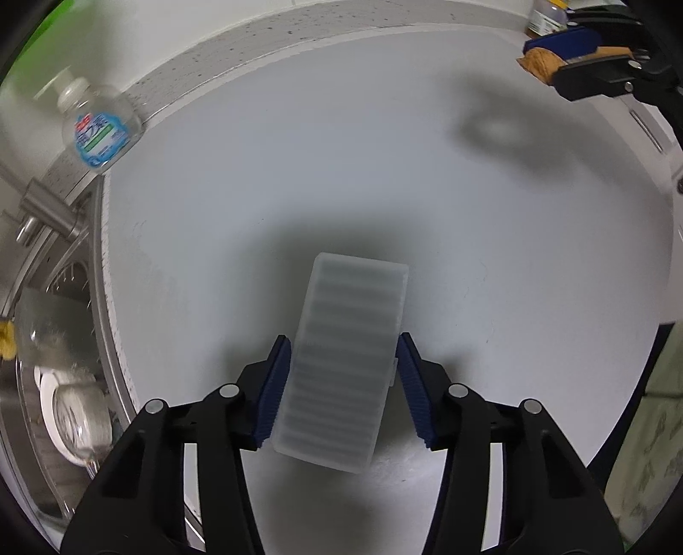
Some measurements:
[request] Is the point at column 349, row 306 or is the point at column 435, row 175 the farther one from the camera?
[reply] point at column 435, row 175
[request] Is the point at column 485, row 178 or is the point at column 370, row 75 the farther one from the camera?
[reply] point at column 370, row 75
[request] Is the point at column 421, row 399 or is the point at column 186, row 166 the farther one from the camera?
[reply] point at column 186, row 166
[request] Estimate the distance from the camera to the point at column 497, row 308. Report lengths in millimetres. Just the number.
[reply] 127
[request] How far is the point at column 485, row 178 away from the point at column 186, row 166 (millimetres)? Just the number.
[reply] 228
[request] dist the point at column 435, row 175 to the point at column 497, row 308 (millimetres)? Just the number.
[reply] 92
